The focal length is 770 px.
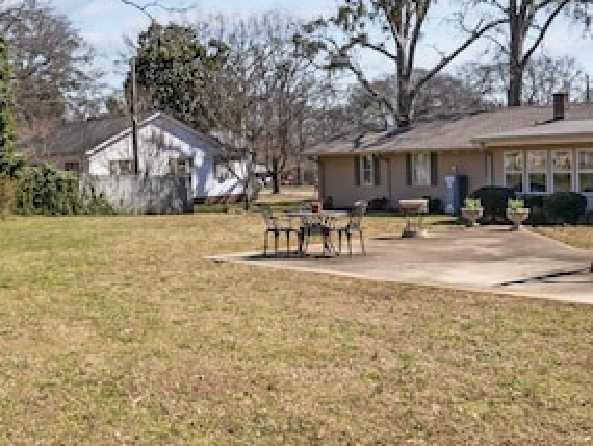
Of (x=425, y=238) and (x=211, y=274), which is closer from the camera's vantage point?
(x=211, y=274)

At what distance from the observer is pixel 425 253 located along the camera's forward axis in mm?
14436

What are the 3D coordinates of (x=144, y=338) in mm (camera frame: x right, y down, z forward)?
(-1480, 1108, 7376)

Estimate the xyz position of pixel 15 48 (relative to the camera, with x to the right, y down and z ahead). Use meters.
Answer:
(-13.21, -8.17, 34.46)

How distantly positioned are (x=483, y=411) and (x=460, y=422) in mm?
285

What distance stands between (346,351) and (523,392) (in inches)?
66.5

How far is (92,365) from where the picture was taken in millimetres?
6396

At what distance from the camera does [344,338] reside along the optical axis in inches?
297

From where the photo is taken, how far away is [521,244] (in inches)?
631

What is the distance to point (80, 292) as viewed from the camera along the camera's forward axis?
389 inches

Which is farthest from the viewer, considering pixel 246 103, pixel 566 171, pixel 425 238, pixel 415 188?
pixel 246 103

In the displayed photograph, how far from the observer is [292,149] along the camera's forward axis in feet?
130

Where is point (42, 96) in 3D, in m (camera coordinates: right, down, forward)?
(-13.00, -6.44, 37.77)

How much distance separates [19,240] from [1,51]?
11751 mm

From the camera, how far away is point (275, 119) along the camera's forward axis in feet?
122

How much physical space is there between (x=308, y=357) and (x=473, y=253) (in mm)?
8329

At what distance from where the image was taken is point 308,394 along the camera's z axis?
5752 mm

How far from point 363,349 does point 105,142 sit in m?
30.0

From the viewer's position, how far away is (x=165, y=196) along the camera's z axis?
97.4 feet

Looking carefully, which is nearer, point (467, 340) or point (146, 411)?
point (146, 411)

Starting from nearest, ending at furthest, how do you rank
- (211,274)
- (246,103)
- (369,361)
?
(369,361) < (211,274) < (246,103)

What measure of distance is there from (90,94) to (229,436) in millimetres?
40402
